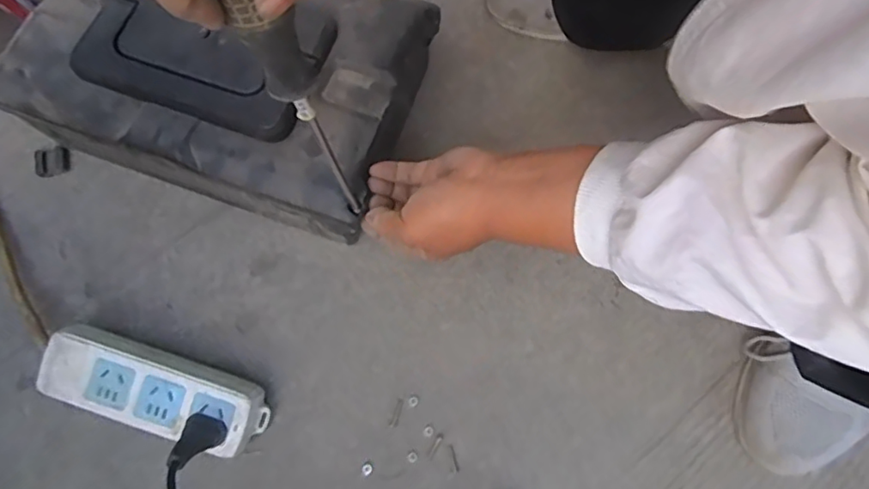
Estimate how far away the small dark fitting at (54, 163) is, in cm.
53.4
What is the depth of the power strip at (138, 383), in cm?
45.6
